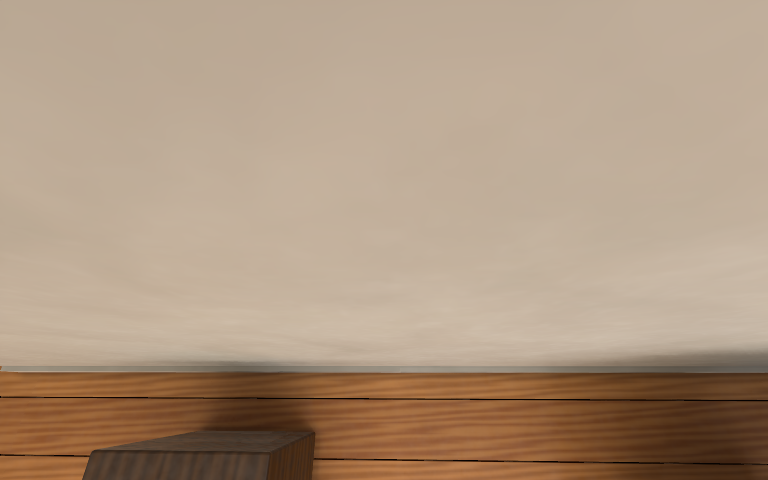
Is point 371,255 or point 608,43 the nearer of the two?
point 608,43

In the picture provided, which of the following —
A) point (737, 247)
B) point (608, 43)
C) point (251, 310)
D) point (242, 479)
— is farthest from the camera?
point (242, 479)

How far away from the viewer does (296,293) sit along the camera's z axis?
0.450 metres

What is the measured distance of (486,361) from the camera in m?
1.363

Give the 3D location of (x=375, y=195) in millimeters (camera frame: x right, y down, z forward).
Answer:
(-6, -32, 227)

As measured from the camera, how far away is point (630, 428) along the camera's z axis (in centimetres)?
152.6

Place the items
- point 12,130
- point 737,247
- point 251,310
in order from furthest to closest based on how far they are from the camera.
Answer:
point 251,310, point 737,247, point 12,130

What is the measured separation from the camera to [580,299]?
0.472 m

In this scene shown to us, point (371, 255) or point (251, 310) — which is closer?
point (371, 255)

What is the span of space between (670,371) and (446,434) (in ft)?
3.669

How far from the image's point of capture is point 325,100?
0.154m

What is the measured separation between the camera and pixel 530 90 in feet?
0.486

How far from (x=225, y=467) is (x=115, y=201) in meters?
1.120

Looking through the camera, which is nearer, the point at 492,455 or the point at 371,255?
the point at 371,255

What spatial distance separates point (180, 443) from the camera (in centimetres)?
119.1

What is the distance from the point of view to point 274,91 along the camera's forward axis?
0.490 feet

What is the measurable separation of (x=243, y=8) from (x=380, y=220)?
166 millimetres

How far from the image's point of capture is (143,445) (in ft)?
3.749

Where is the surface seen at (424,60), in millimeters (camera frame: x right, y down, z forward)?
(17, -76, 135)

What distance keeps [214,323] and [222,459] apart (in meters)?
0.676

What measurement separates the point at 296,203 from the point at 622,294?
18.22 inches

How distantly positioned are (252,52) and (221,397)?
1.971m

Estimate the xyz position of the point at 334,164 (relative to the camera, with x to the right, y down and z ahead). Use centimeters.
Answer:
(-3.0, -4.6, 19.7)
